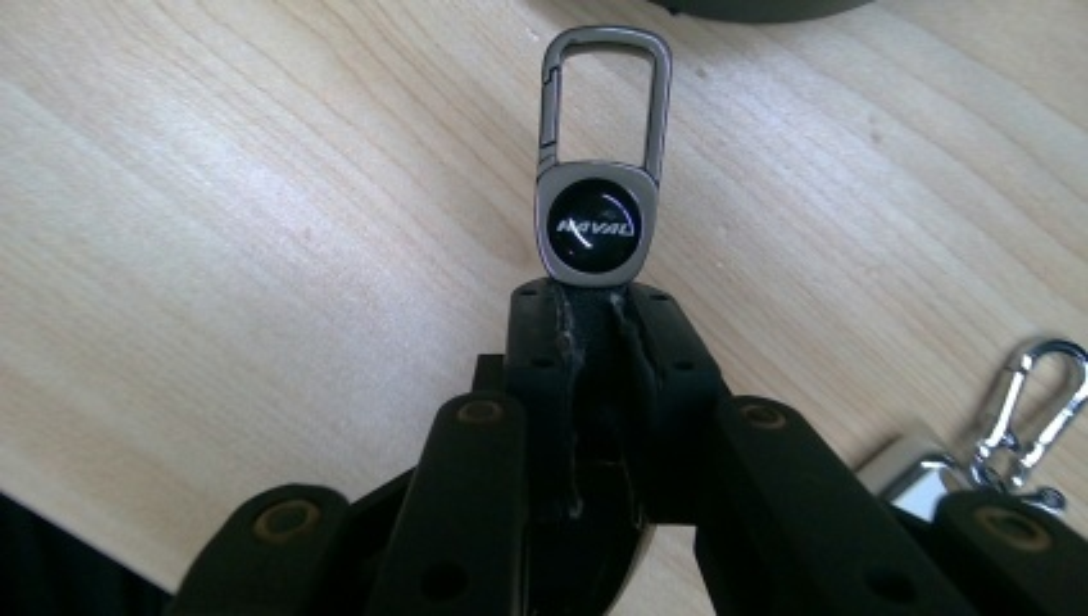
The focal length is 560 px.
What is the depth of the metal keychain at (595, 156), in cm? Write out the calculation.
Real size ≈ 1.7 cm
Edge pixels: (541, 151), (661, 163)
Size in pixels = sqrt((661 - 541)^2 + (163 - 151)^2) = 121 px
Distance from the camera = focal length * real size / size in pixels = 560 * 1.7 / 121 = 7.9 cm
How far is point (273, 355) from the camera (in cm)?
14.2
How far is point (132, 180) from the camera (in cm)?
13.3
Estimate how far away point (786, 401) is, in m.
0.151
